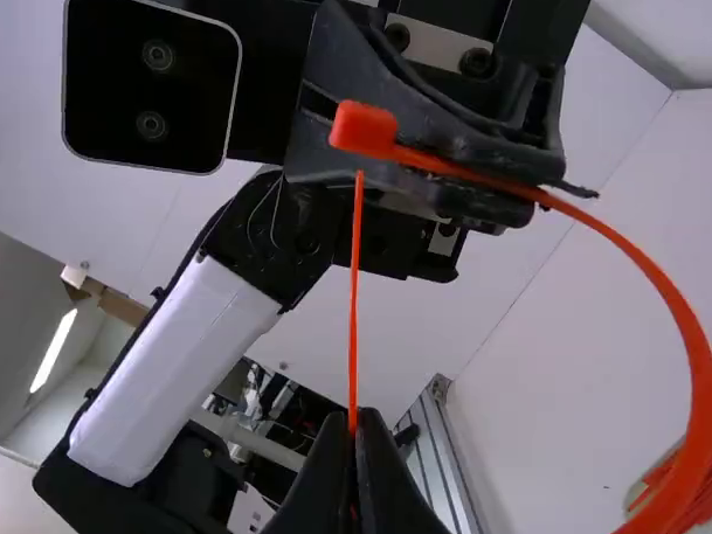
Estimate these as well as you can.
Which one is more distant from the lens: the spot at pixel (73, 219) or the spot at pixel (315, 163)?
The spot at pixel (73, 219).
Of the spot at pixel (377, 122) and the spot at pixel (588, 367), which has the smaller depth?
The spot at pixel (377, 122).
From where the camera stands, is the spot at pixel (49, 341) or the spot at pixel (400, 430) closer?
The spot at pixel (400, 430).
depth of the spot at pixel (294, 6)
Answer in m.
Roughly 0.133 m.
